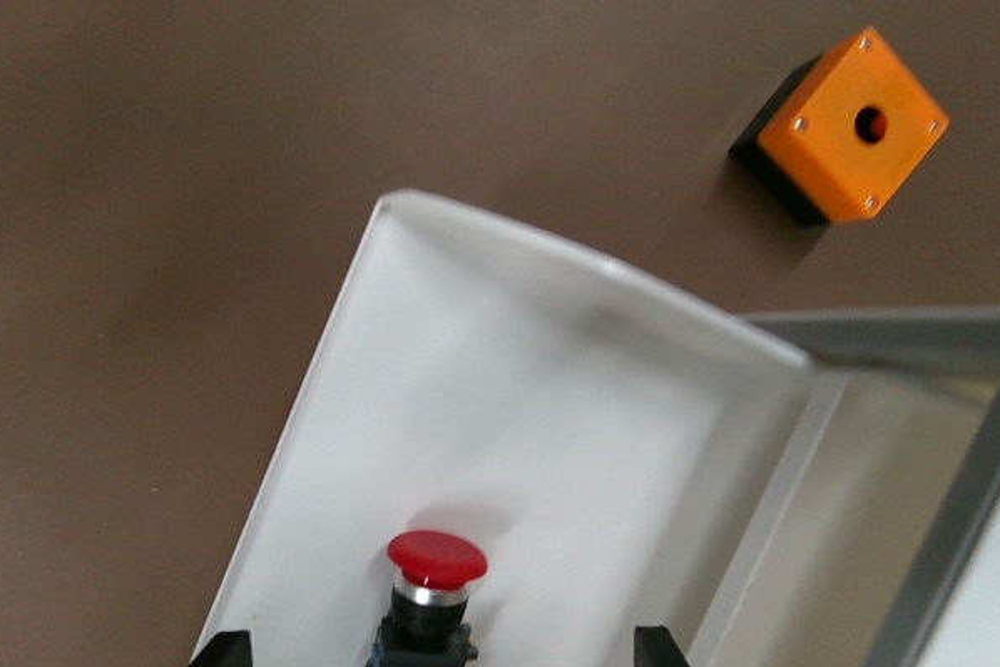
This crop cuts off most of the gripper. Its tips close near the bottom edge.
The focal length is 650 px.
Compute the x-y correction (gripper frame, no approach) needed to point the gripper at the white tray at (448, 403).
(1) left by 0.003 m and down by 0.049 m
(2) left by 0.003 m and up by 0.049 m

(2) left by 0.003 m and up by 0.049 m

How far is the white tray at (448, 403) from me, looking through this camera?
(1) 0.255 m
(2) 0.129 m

(1) 0.255 m

